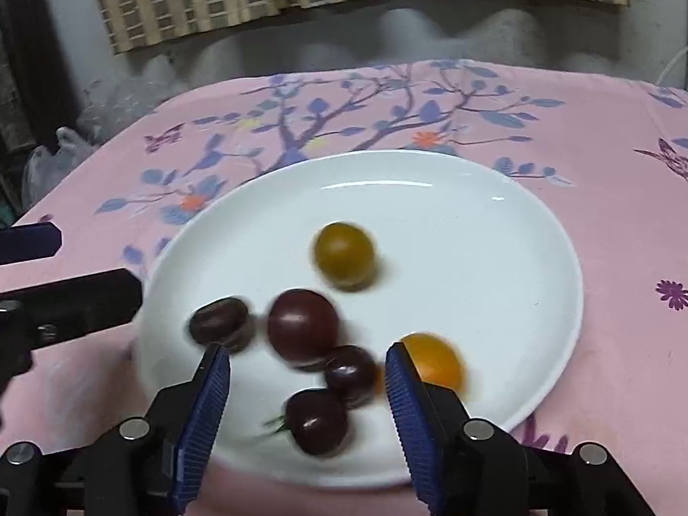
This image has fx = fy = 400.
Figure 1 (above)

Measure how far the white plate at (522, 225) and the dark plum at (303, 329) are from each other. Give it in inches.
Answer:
6.0
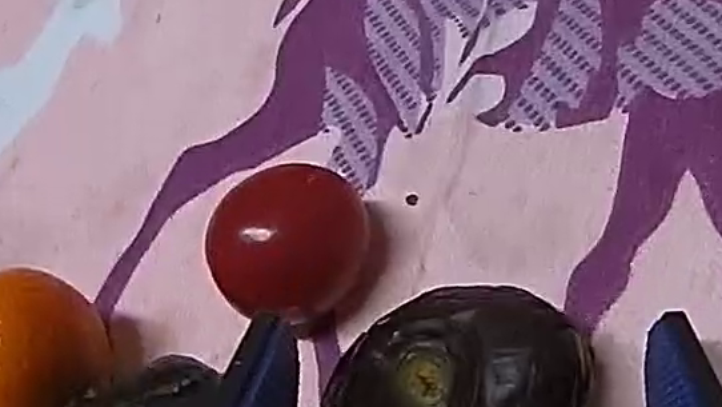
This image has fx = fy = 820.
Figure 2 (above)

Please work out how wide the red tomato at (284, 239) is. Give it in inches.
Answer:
1.3
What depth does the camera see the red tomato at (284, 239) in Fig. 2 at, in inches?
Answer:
5.7
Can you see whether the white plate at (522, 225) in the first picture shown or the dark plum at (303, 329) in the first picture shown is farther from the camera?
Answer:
white plate
